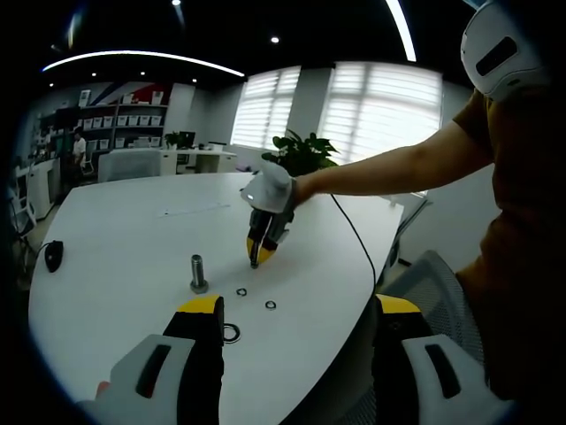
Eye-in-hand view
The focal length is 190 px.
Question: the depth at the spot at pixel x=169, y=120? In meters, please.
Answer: 3.614

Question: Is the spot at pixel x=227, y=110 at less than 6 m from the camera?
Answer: Yes.

